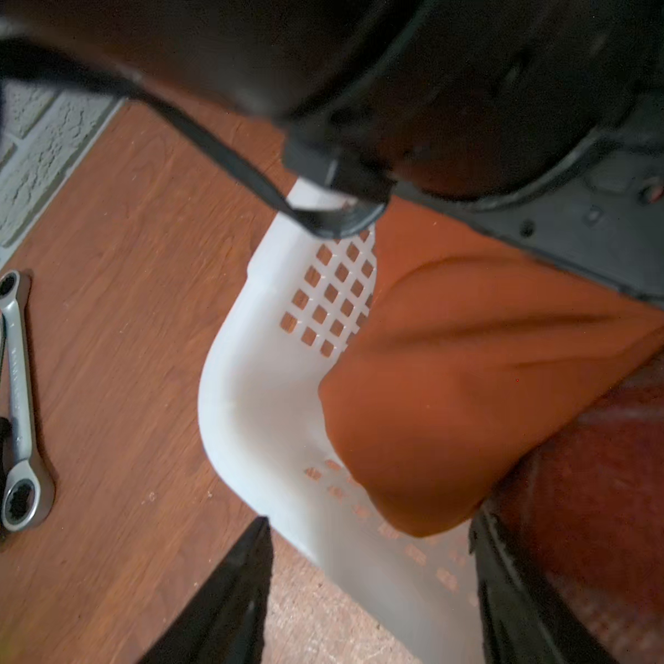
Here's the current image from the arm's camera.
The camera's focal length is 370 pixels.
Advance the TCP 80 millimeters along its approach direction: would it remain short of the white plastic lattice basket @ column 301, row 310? Yes
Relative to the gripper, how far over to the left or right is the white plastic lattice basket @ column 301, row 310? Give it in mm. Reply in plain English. About 40 millimeters left, I think.
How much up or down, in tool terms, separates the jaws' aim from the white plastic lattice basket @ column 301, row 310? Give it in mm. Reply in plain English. Just 17 millimeters up.
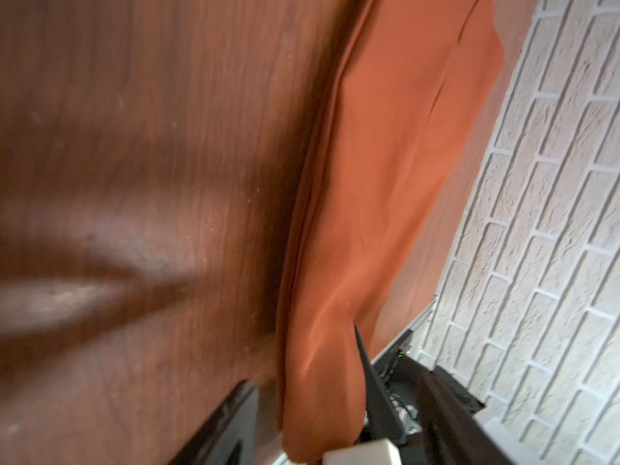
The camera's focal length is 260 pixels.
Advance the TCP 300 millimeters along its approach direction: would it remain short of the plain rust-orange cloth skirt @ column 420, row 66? No
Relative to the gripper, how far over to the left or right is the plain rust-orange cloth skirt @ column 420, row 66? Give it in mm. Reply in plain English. About 52 millimeters right, I think.
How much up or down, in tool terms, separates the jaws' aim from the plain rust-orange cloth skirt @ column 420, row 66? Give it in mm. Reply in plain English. Just 104 millimeters up.
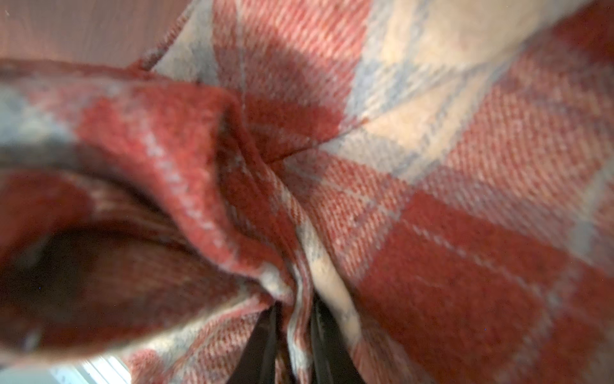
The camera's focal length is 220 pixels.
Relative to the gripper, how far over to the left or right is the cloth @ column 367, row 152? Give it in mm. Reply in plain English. About 22 millimeters right, I think.
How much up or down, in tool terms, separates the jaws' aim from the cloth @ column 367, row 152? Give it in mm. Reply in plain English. Just 67 millimeters up.
